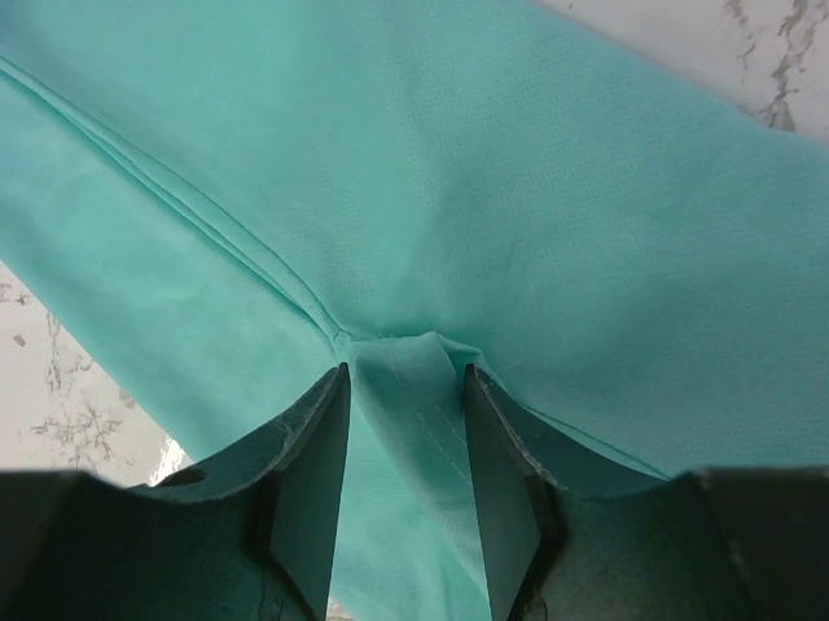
Figure out whether the teal fabric at [257, 193] lies left or right of the hand. Tell me briefly.
Answer:
Left, no doubt.
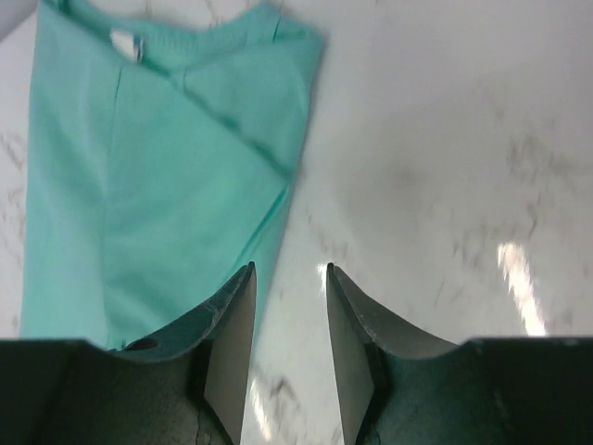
Figure out whether the teal fabric at [165, 155] lies left or right of the hand. Tell me briefly.
Answer:
Left, no doubt.
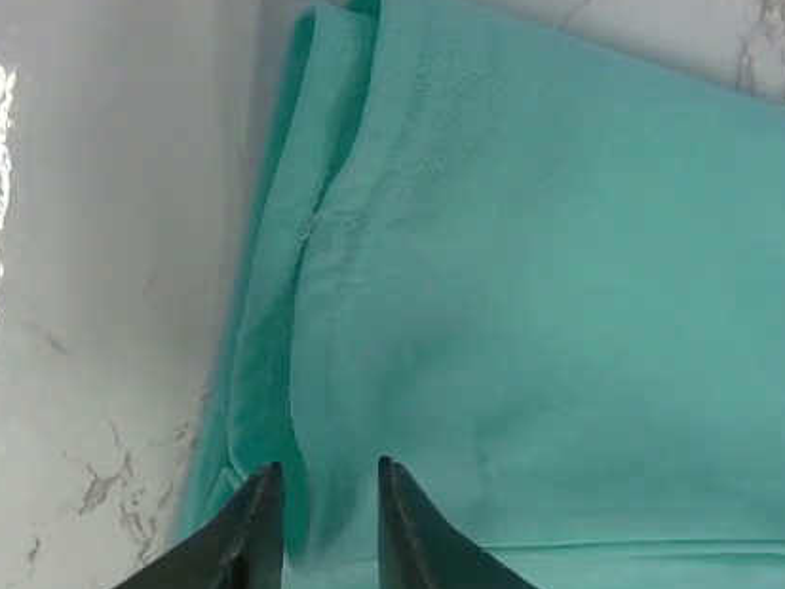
Figure out whether the teal cloth at [605, 289] lies left or right of the hand. Tell me briefly.
Answer:
Right, no doubt.
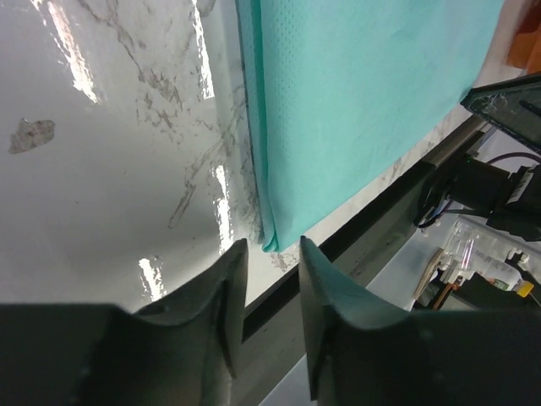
Figure out whether the teal fabric at [352, 79] lies left or right of the hand. Tell me briefly.
Answer:
Right, no doubt.
